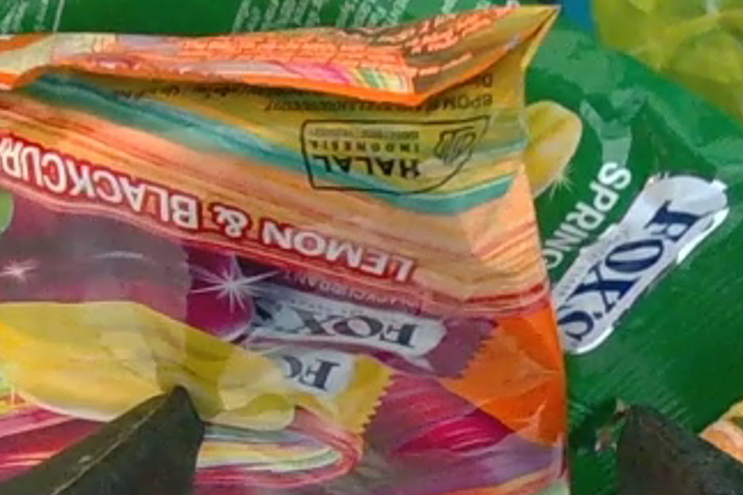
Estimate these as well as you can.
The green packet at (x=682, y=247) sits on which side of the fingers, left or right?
Right, that's it.
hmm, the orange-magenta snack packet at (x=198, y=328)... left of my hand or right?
Looks like left.
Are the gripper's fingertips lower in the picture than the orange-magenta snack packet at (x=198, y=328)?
Yes.
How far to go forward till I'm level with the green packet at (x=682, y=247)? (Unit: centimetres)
Approximately 0.8 centimetres.
